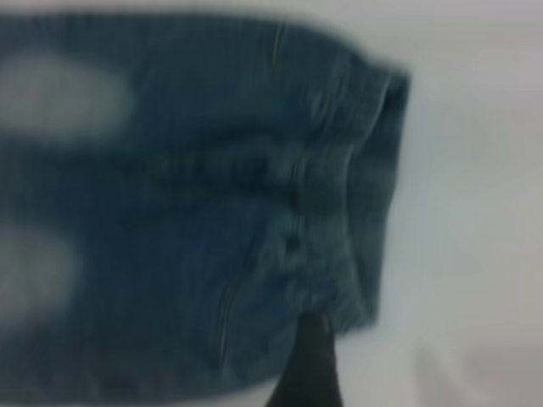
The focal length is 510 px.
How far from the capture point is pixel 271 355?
1.358 feet

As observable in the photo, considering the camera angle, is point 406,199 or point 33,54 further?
point 33,54

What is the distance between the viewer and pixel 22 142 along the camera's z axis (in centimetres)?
53.5

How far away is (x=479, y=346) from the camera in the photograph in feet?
1.248

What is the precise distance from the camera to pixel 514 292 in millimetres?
385

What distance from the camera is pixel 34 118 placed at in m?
0.550

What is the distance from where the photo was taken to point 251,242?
0.437m

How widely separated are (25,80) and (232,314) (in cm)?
36.4

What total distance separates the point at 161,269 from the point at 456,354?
0.807ft

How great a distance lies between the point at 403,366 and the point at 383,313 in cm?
4.1

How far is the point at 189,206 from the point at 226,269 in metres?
0.069

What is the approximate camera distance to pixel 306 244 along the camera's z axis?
1.415 feet

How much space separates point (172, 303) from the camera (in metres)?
0.435

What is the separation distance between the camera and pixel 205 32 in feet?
1.719

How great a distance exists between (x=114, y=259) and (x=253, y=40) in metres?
0.250

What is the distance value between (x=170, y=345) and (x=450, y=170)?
0.272m

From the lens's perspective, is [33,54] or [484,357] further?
[33,54]

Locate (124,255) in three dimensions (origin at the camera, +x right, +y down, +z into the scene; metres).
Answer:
(-0.127, 0.043, 0.461)

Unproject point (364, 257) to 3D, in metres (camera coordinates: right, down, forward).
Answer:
(0.080, 0.041, 0.425)

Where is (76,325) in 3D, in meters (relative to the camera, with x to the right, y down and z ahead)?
(-0.166, 0.103, 0.454)
